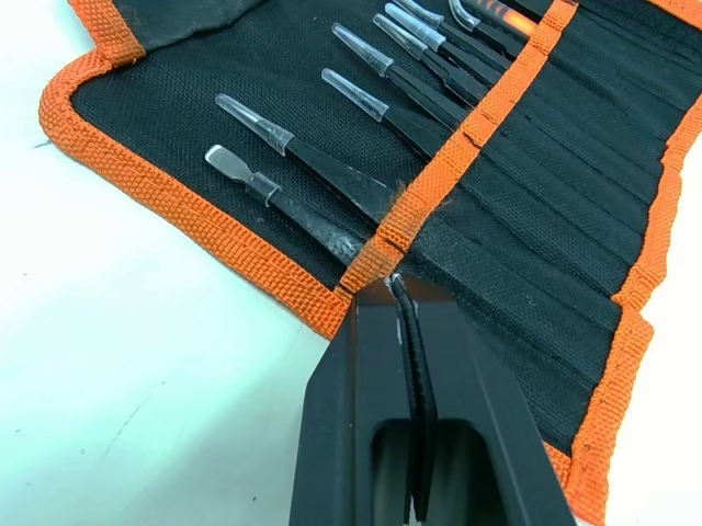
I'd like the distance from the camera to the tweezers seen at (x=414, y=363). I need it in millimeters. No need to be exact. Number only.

68

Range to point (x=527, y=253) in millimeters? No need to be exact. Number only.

124

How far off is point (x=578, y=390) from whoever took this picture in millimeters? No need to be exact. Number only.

109

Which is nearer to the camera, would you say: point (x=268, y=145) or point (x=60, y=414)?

point (x=60, y=414)

